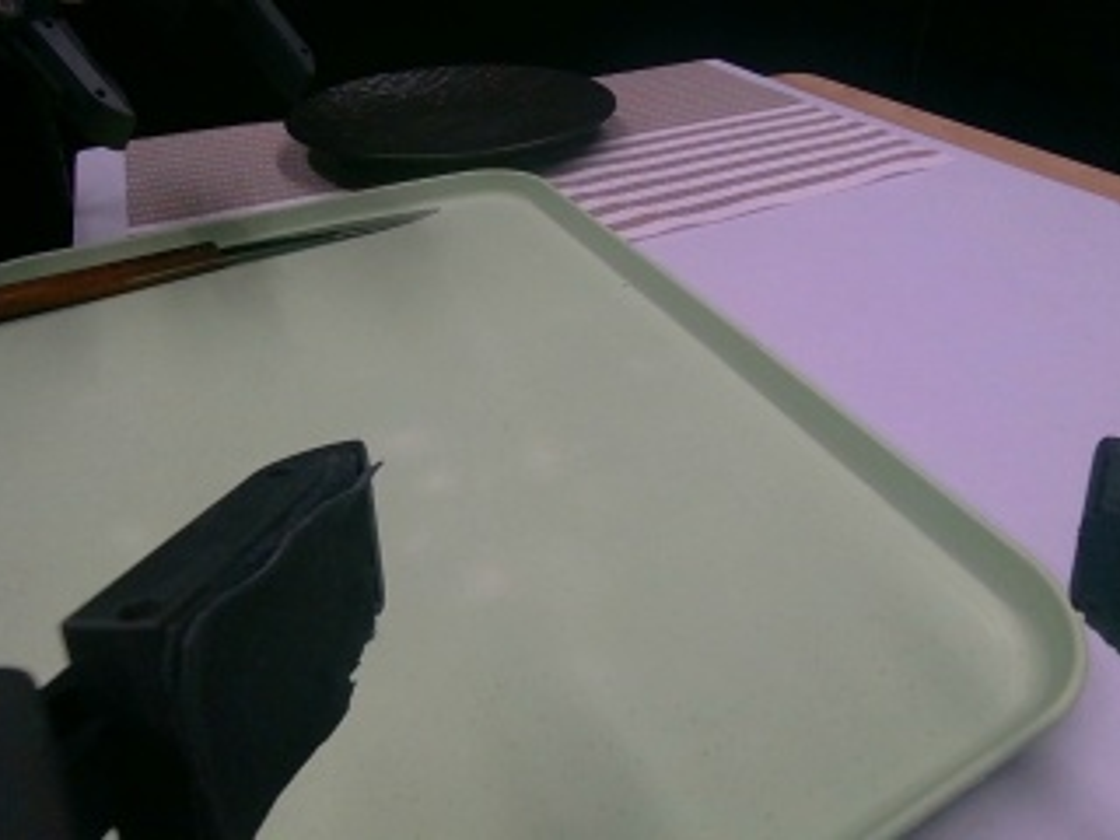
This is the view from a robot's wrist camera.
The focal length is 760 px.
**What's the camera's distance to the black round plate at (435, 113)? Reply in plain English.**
The camera is 20.7 in from the black round plate at (435, 113).

